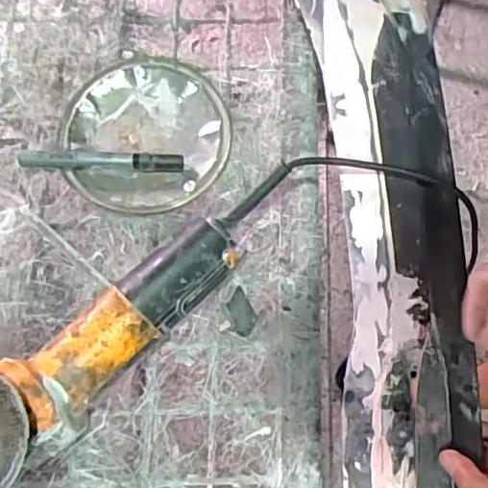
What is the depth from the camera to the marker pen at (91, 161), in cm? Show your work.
Edge pixels: (17, 160), (184, 163)
Actual size parallel to the image plane ≈ 15.0 cm
Size in the image = √((184 − 17)² + (163 − 160)²) = 167 px
Focal length ≈ 600 px
Depth = focal length × actual size ÷ size in the image = 600 × 15.0 ÷ 167 = 53.9 cm
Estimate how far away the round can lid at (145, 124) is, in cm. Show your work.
Edge pixels: (59, 135), (232, 135)
Actual size parallel to the image plane ≈ 15.9 cm
Size in the image = 232 − 59 = 173 px
Depth = focal length × actual size ÷ size in the image = 600 × 15.9 ÷ 173 = 55.1 cm
